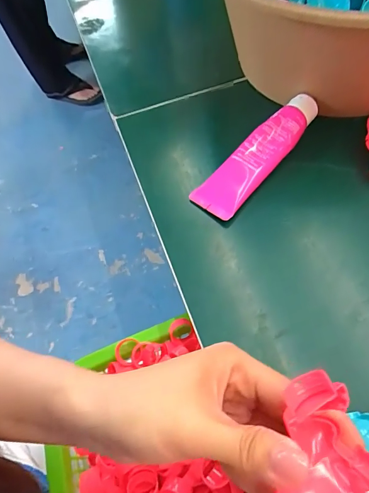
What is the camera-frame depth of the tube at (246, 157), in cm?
37.8
